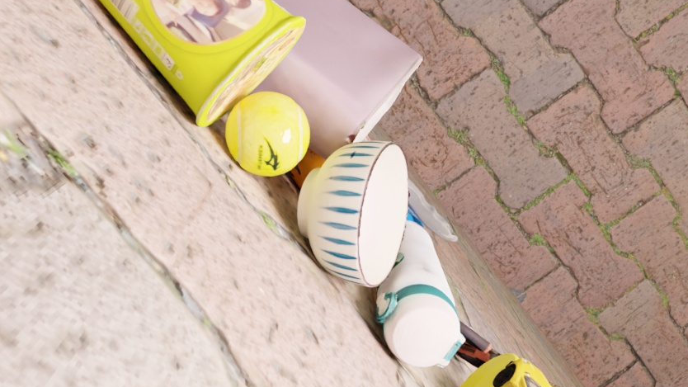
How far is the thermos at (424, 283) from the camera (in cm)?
68.8
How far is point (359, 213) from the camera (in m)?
0.577
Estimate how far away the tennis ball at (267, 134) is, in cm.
58.6
